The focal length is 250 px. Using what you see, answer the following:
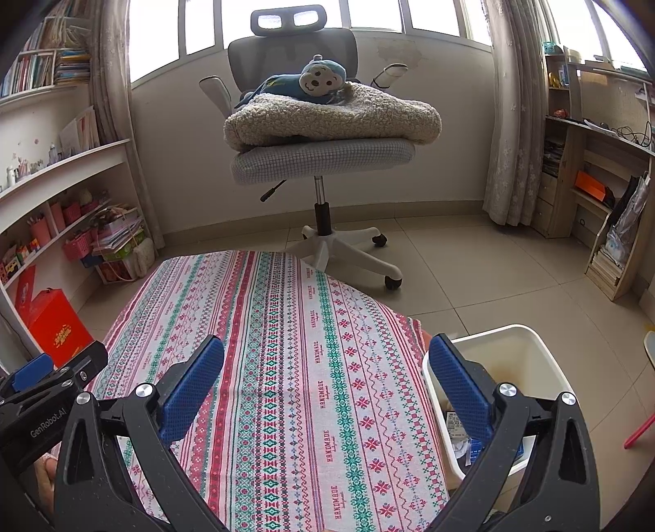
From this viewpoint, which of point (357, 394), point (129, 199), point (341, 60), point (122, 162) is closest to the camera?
point (357, 394)

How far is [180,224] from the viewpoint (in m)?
1.306

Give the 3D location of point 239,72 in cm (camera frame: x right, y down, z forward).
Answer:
(-33.1, -73.5, 69.5)

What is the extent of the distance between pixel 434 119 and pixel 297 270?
1.725ft

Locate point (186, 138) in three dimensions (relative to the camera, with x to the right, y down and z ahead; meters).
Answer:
(-0.744, -0.684, 1.054)

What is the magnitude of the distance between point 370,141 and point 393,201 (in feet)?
2.798

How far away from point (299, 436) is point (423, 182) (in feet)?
4.468

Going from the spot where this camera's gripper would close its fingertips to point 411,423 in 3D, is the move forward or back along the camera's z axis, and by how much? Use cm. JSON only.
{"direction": "forward", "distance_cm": 11.6}

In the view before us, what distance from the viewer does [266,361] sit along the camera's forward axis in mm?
350

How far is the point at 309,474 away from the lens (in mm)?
205

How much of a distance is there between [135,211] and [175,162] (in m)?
0.367

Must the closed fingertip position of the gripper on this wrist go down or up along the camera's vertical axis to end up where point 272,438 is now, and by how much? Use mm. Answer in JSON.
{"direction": "down", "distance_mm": 167}

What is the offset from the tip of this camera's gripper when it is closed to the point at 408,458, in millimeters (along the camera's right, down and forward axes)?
(88, 173, 80)

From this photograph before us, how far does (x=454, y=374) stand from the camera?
0.080 metres

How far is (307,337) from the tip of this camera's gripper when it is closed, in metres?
0.266

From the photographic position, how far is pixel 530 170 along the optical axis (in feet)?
3.114

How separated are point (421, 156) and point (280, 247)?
0.897 metres

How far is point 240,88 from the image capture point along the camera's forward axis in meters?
0.716

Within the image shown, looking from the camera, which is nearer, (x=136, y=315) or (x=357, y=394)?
(x=357, y=394)

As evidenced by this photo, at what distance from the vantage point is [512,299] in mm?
738

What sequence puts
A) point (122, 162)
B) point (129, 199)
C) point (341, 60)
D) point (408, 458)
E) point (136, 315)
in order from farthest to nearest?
point (129, 199)
point (122, 162)
point (341, 60)
point (136, 315)
point (408, 458)

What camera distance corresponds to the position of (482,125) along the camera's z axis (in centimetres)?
107.7

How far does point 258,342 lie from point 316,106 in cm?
49.9

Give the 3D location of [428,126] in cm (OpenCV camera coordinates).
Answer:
(25.9, -36.6, 54.2)

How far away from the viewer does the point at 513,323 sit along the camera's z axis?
0.652 m

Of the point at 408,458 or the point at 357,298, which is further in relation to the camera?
the point at 357,298

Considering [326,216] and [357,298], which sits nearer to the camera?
[357,298]
